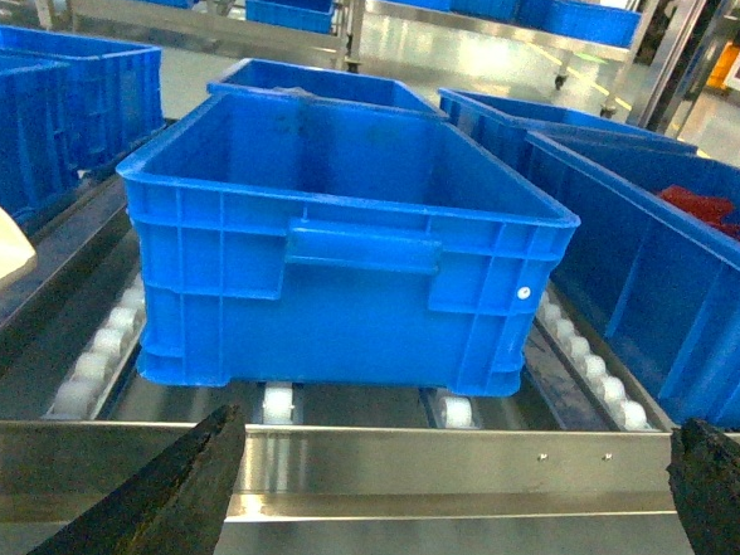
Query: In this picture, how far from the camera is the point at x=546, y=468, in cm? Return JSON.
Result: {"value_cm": 41.0}
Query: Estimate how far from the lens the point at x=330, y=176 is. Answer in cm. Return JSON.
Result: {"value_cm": 79.1}
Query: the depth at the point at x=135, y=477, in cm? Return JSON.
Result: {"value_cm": 7.7}
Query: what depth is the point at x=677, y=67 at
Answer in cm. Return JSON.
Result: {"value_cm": 103.4}
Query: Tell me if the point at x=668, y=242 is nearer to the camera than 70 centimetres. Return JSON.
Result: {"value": true}
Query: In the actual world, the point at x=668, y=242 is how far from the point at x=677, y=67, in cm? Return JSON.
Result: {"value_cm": 79.6}
